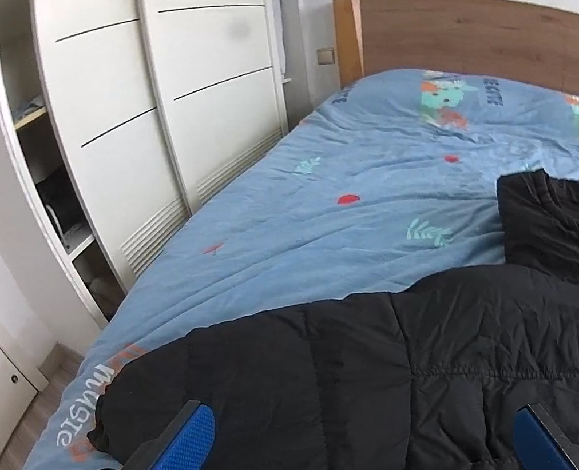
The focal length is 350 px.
Q: What's the range from the camera to point x=326, y=465? Report lengths in mm.
A: ~232 millimeters
Q: What's the range from the camera to point x=270, y=346? Report lengths in mm.
A: ~342 millimeters
Q: What's the range from the camera to point x=322, y=137? Report lengths in mm.
A: ~1035 millimeters
